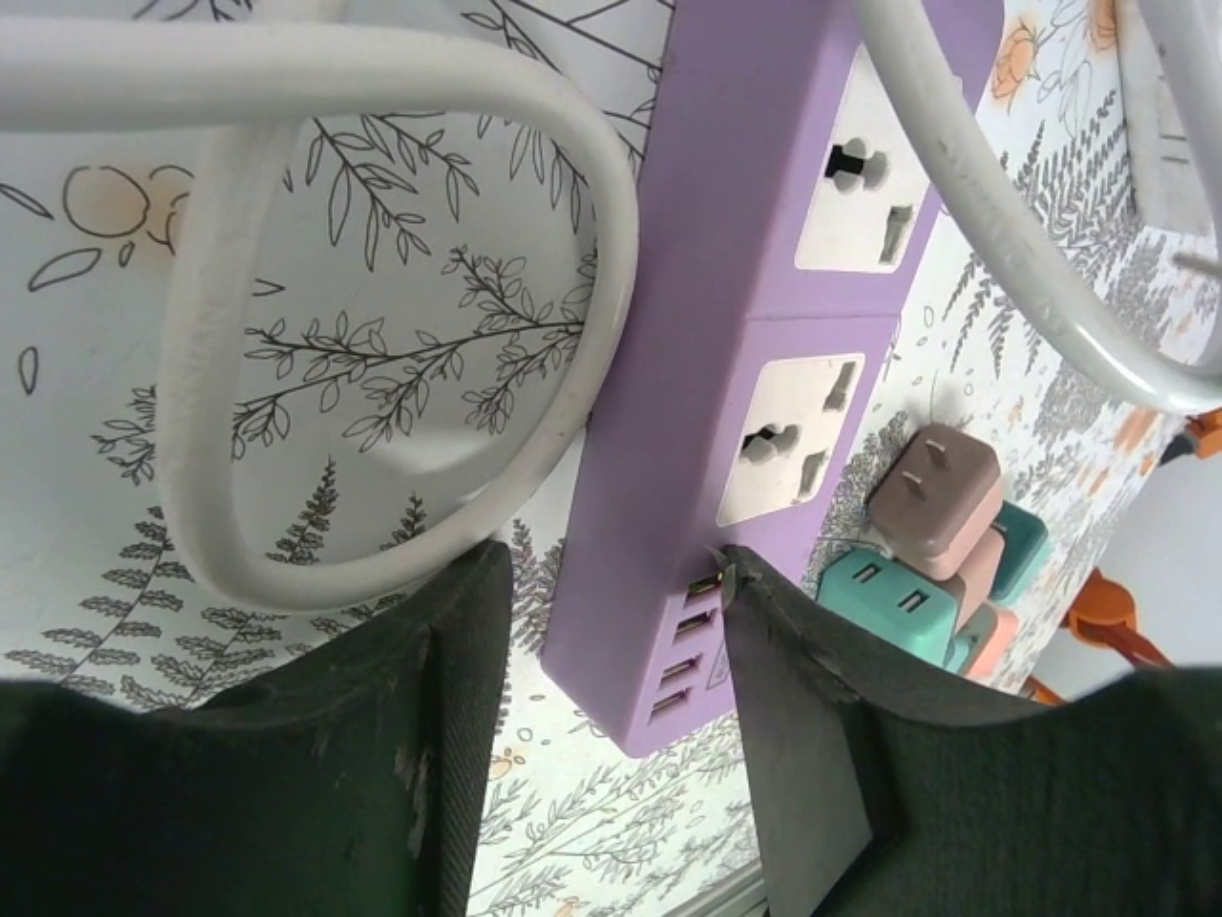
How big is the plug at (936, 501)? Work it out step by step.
True span ≈ 4.7 cm
Opposite edges: (898, 555), (981, 441)
Span in pixels = √((981 - 898)² + (555 - 441)²) = 141 px
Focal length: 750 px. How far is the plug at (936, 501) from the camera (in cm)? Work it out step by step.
Depth = focal length × true span / span in pixels = 750 × 4.7 / 141 = 25.0 cm
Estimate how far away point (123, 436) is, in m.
0.097
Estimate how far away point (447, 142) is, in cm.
10.7
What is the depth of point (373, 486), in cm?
12.6
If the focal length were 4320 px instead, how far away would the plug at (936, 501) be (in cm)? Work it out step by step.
Depth = focal length × true span / span in pixels = 4320 × 4.7 / 141 = 144.0 cm
